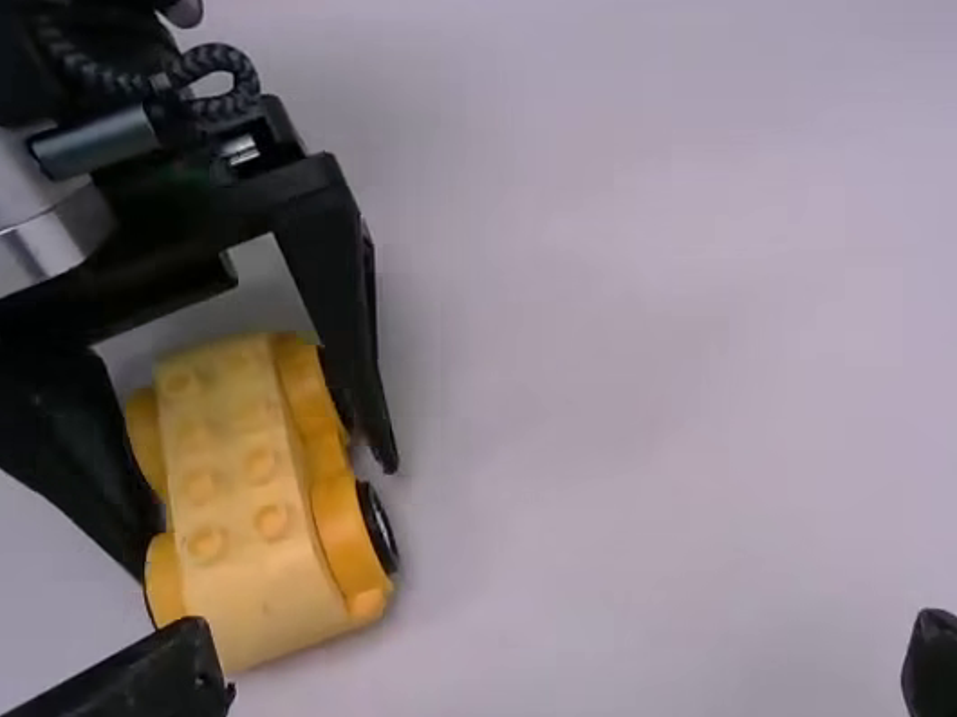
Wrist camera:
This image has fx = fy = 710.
Input: Does the upright yellow car lie left or right of the jaws?
Output: Left.
Input: Determine the axial distance between the fingertips and the upright yellow car. Use m.
Output: 0.076 meters more.
